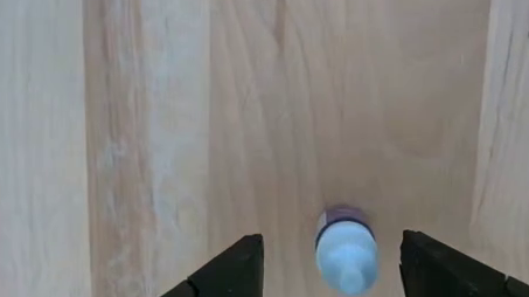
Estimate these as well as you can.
I can touch the purple-collared bottle at x=346, y=249 with my fingertips by moving 0.5 cm right, 0.4 cm down and 0.1 cm forward.
